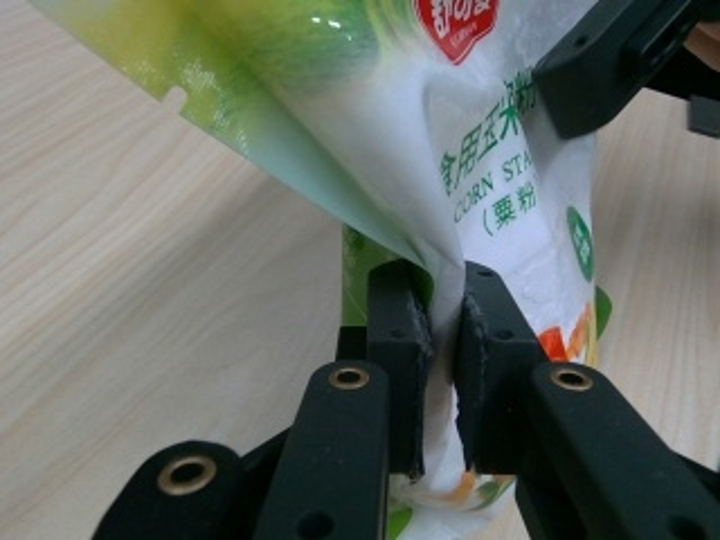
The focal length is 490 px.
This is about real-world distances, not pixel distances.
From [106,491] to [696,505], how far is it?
0.171 metres

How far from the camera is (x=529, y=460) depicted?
0.075 meters

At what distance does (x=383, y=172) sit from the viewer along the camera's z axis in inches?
3.25

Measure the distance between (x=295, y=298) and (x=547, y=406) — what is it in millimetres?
156

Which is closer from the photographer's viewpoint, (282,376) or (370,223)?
(370,223)

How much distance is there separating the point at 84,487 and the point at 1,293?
3.79 inches

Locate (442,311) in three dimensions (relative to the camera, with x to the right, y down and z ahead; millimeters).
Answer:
(16, 8, 93)

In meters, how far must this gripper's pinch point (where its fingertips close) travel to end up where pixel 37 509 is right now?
0.143

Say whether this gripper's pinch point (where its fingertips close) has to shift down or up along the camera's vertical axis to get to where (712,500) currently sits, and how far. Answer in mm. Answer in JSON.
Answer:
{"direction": "down", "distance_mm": 16}

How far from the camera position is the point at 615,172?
0.901ft

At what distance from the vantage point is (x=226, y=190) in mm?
253

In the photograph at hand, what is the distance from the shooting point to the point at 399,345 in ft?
0.261

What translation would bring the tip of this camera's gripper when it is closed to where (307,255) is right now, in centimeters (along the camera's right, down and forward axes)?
(-4.0, -1.4, 11.4)

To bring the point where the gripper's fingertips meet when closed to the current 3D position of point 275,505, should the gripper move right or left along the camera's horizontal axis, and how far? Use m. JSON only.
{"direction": "left", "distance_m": 0.025}

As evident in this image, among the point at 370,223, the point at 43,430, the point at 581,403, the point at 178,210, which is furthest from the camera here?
the point at 178,210

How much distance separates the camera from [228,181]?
25.7 centimetres

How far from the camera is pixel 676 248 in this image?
0.238 m

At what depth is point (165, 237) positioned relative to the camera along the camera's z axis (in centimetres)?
23.1

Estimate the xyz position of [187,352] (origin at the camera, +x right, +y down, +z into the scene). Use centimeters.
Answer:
(-6.7, 3.2, 19.5)

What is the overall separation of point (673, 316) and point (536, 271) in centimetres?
11.9

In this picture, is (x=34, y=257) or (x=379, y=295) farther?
(x=34, y=257)

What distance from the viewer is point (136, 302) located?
0.209 m

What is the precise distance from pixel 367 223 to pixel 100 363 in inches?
5.83

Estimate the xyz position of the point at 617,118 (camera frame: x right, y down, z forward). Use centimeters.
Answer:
(16.9, -10.0, 31.0)

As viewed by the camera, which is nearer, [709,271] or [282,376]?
[282,376]

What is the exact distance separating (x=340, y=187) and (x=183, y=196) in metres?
0.184

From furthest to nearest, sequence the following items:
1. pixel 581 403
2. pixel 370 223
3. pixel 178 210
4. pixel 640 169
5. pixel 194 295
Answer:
pixel 640 169
pixel 178 210
pixel 194 295
pixel 370 223
pixel 581 403
